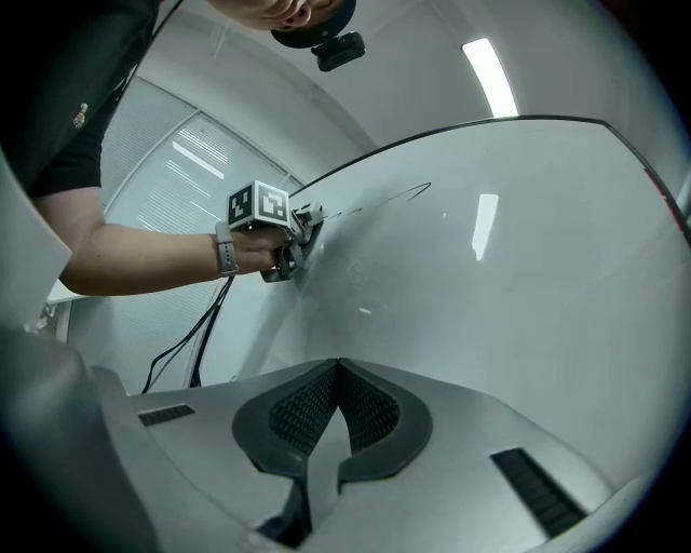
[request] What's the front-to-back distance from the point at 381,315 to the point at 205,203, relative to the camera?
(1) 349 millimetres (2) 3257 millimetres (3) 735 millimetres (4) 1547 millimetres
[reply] 3
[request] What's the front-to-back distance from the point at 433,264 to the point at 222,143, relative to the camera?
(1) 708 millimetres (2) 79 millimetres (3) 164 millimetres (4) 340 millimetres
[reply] 1
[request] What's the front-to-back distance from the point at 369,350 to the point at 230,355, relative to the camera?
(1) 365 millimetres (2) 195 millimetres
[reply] 2
